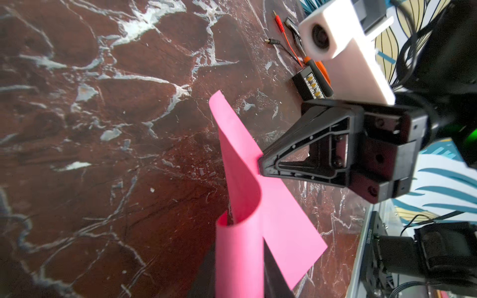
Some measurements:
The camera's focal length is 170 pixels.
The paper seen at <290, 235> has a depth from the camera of 14.5 centimeters.
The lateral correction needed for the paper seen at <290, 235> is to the right.
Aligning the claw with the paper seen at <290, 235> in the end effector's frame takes 4.6 centimeters to the right and 4.1 centimeters down.
